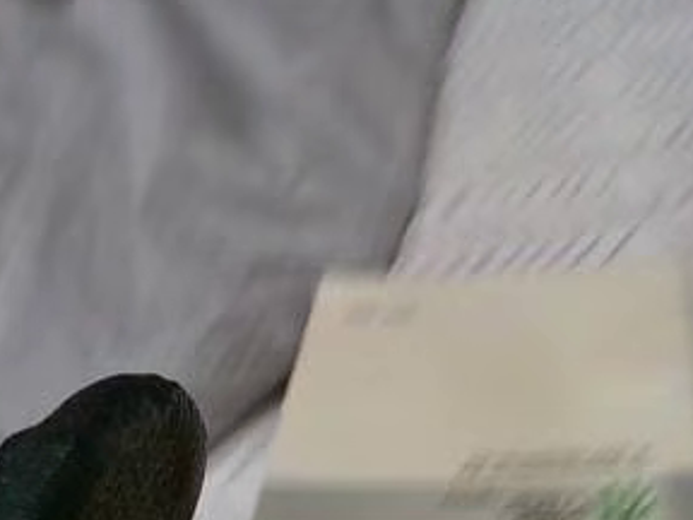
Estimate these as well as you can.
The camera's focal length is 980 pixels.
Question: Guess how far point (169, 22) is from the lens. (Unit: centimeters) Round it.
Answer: Somewhere near 89 centimeters.

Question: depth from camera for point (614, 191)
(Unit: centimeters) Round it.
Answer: Close to 58 centimeters.

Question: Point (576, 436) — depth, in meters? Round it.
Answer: About 0.43 meters from the camera.

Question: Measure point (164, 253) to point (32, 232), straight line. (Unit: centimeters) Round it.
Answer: About 13 centimeters, straight-line.

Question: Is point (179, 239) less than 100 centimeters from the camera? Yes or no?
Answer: Yes

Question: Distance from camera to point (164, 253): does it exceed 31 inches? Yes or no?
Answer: No

